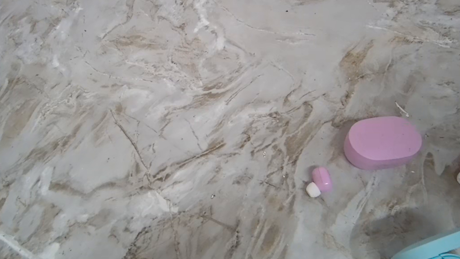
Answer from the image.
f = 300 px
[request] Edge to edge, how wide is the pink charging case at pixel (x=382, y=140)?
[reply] 0.042 metres
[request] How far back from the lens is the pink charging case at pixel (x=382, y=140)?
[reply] Looks like 0.257 metres.
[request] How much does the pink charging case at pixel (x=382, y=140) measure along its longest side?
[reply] Roughly 0.063 metres at its longest.
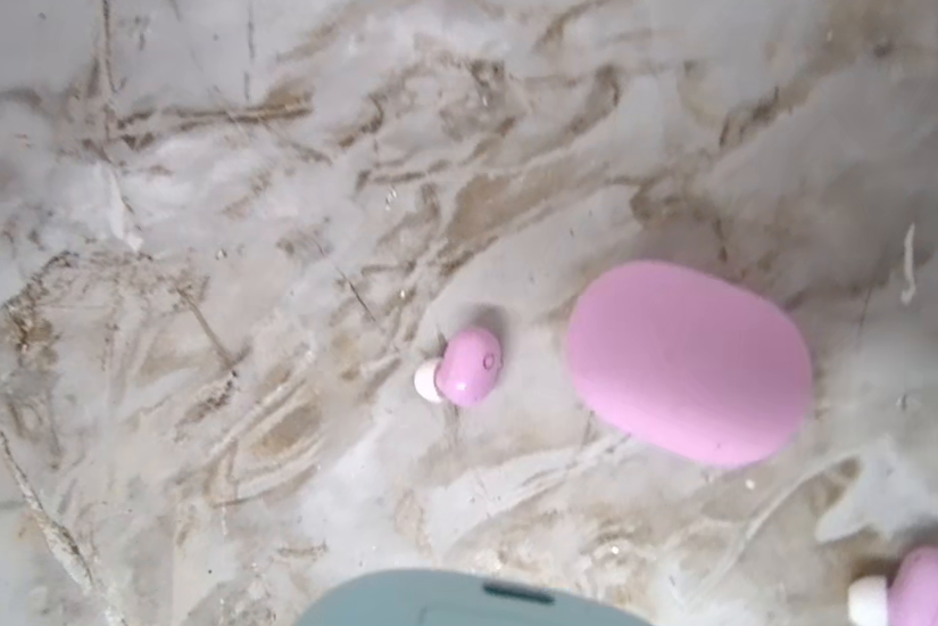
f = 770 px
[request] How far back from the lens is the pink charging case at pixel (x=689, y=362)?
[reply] Looks like 0.183 metres.
